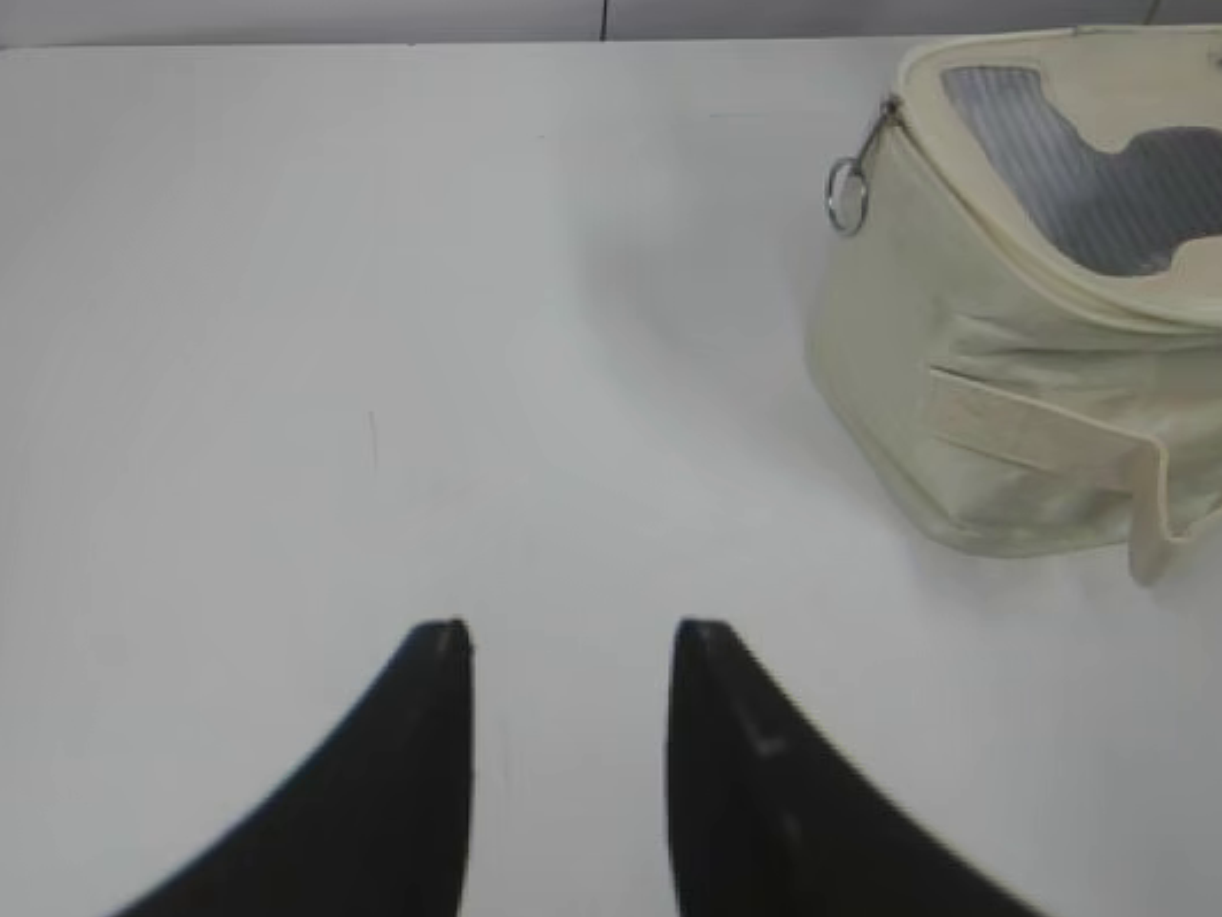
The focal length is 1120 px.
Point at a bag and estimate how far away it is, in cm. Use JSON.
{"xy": [1002, 336], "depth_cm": 32.7}
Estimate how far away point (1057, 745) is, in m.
0.355
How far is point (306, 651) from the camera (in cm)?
35.6
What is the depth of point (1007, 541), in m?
0.398
